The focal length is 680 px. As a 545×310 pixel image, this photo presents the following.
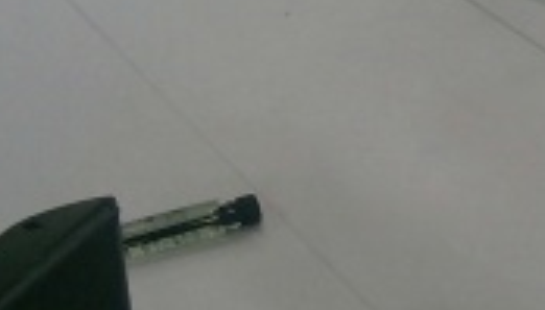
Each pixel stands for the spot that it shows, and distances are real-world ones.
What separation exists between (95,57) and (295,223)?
9.8 cm

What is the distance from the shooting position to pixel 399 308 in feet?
0.550

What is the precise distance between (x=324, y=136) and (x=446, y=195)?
41mm

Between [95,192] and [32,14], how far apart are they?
0.084 metres

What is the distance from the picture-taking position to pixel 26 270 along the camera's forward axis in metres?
0.076

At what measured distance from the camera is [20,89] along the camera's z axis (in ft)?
0.793

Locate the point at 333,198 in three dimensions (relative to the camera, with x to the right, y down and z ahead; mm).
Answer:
(18, 12, 189)

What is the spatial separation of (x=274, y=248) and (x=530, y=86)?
8.8 centimetres

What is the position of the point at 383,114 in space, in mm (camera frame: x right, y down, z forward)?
(33, -12, 200)

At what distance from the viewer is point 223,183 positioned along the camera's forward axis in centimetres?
20.1

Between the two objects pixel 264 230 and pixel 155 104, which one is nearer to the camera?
pixel 264 230

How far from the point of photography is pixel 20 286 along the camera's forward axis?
0.073m

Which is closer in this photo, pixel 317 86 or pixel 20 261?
pixel 20 261

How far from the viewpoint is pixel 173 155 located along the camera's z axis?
8.33 inches

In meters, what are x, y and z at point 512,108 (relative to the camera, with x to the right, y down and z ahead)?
(0.070, -0.014, 0.190)

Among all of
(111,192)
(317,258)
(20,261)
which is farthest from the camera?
(111,192)

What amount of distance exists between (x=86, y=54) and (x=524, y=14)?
0.475ft

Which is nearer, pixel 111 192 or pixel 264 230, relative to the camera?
pixel 264 230

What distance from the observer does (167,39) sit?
9.38 inches

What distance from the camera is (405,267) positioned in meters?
0.173

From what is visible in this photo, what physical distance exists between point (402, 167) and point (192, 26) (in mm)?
92

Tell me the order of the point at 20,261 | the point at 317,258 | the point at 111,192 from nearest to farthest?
1. the point at 20,261
2. the point at 317,258
3. the point at 111,192

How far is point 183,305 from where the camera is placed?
18.4cm
